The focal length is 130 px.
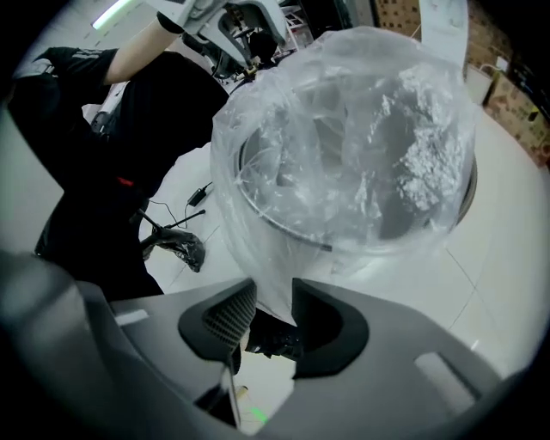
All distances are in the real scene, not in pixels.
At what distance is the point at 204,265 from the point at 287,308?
405 mm

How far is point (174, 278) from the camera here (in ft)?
1.923

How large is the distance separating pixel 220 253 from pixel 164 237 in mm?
232

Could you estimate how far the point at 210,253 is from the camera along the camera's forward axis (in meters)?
0.521

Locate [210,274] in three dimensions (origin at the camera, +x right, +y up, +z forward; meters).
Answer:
(-0.270, -0.249, 0.482)

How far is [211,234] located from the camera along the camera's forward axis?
1.831 feet

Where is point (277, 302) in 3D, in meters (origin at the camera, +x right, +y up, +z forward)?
(0.005, -0.257, 0.337)

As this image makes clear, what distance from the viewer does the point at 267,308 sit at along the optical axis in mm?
336

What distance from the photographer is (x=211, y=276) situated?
477 mm

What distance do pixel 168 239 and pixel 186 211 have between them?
0.361 m

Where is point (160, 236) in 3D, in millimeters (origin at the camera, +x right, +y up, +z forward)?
(-443, -84, 399)

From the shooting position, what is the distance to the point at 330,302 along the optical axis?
6.4 centimetres

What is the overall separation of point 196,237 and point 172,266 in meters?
0.379

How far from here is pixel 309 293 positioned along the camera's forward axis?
3.10 inches

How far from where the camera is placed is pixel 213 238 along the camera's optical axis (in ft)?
1.788

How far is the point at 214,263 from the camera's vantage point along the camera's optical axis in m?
0.494
